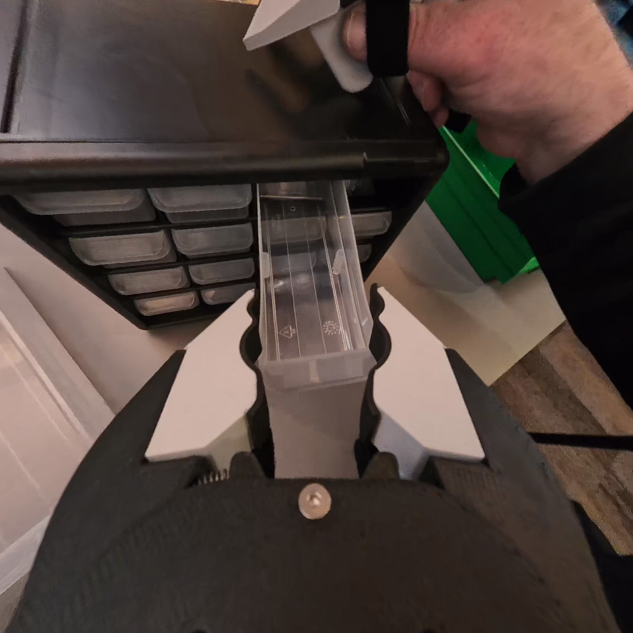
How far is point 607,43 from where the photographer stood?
127 millimetres

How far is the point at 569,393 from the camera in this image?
118.1 cm

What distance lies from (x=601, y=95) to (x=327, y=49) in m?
0.14

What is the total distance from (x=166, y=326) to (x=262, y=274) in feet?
0.68

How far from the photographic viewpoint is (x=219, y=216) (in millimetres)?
179

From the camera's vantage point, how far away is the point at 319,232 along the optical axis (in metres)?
0.18

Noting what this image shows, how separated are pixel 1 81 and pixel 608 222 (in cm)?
33.2

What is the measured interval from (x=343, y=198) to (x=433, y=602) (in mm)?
173

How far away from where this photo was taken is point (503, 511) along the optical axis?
5.1cm

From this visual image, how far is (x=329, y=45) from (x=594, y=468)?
164.8 centimetres

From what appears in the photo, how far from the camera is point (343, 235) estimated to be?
0.16m

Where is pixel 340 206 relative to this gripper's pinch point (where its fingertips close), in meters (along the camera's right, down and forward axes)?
(0.015, -0.055, 0.019)

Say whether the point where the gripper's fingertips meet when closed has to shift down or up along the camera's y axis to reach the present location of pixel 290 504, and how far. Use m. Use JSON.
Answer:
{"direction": "down", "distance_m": 0.050}

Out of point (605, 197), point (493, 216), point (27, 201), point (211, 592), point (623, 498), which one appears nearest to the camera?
point (211, 592)

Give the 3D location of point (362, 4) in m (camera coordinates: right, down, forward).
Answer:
(0.024, -0.160, 0.136)

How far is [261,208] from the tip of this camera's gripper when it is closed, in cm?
7.4

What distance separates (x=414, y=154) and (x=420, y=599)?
0.20 metres

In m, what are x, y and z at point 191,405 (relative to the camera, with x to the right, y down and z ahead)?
(-0.034, 0.024, 0.072)

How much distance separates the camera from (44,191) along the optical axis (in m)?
0.12

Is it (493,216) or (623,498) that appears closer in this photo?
(493,216)

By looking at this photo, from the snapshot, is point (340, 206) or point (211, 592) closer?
point (211, 592)

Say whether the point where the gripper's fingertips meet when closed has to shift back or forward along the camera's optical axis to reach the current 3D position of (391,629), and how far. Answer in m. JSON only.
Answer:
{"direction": "back", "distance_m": 0.115}

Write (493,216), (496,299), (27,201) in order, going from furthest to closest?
(496,299)
(493,216)
(27,201)

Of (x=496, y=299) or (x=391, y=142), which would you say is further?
(x=496, y=299)

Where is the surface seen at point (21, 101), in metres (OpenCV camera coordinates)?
(-0.139, -0.101, 0.125)

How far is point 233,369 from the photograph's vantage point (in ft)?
0.27

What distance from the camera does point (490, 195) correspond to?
35.8 cm
